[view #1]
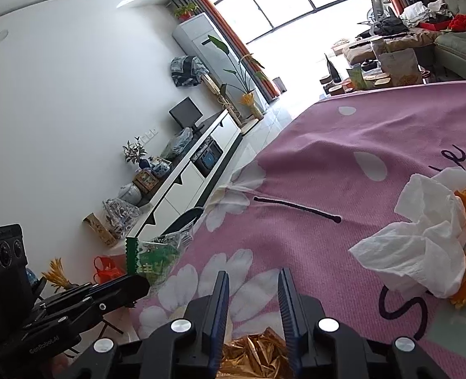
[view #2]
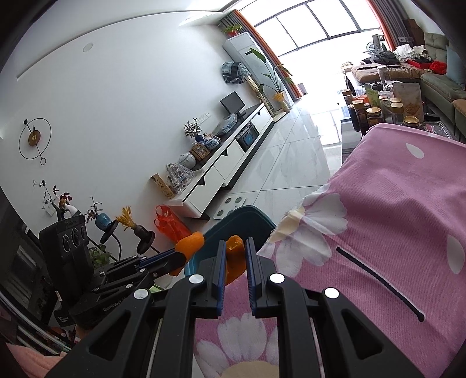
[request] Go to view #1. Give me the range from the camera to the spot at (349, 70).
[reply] 0.92 m
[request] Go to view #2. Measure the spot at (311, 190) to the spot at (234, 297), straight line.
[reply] 1.11 m
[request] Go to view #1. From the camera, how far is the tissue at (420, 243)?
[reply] 0.09 m
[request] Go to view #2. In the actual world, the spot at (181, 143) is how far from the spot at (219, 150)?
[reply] 0.41 m
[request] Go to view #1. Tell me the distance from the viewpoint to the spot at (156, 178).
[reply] 1.84 m
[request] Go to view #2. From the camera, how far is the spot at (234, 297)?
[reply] 0.17 m
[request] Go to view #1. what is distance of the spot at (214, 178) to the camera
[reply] 2.16 m
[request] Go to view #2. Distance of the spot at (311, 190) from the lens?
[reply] 1.13 m
